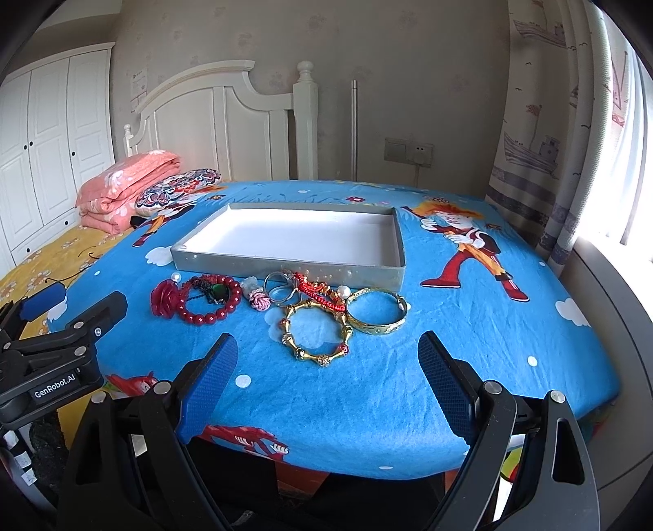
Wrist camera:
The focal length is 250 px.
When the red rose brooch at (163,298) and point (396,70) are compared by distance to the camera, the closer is the red rose brooch at (163,298).
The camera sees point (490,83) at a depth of 549 millimetres.
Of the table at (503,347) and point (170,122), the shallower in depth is the table at (503,347).
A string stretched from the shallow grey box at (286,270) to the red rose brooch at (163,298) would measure 134 millimetres.
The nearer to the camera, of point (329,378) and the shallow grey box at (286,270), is point (329,378).
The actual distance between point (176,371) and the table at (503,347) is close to 299 millimetres.
